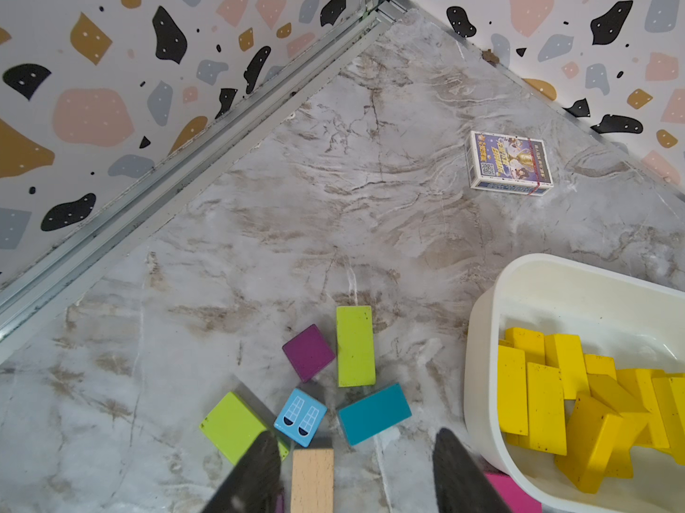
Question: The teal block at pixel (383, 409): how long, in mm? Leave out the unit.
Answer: 48

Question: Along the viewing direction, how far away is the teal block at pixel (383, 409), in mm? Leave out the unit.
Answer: 229

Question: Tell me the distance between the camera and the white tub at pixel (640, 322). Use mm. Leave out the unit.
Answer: 294

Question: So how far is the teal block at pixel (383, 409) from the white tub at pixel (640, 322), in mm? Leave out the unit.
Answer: 258

